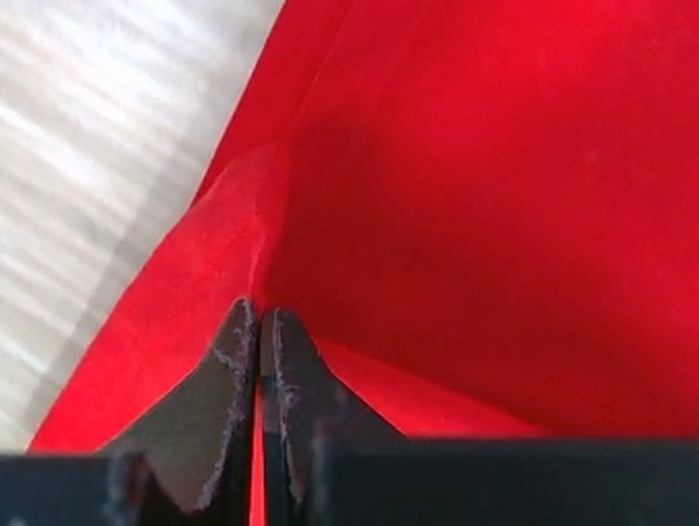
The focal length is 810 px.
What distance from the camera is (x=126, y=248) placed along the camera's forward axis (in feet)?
0.719

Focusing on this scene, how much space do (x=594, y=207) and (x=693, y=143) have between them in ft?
0.085

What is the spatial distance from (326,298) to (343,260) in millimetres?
11

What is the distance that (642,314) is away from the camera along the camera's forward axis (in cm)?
21.0

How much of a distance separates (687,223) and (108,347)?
0.154 meters

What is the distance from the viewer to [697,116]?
0.187m

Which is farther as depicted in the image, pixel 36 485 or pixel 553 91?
pixel 553 91

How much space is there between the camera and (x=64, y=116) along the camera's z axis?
20.7 centimetres

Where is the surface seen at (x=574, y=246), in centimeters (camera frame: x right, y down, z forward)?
(5.5, -0.4, 20.5)

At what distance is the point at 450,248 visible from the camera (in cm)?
21.0

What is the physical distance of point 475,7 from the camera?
18.5cm

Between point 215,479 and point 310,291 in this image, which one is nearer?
point 215,479

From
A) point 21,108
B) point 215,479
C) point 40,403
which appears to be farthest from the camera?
point 40,403

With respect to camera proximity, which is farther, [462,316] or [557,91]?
[462,316]

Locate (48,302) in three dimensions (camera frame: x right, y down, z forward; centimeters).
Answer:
(-8.8, 1.1, 23.0)

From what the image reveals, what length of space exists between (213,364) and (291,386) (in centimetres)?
1.4

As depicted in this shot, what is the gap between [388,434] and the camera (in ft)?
0.299

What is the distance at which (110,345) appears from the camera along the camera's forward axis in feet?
0.737

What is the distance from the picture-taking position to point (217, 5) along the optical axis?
0.189 m

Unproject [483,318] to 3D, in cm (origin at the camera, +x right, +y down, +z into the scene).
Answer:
(3.5, 1.4, 21.6)

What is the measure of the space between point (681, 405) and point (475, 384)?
0.172ft

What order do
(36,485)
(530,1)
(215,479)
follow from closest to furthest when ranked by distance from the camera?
(36,485) → (215,479) → (530,1)

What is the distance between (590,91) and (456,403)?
88 millimetres
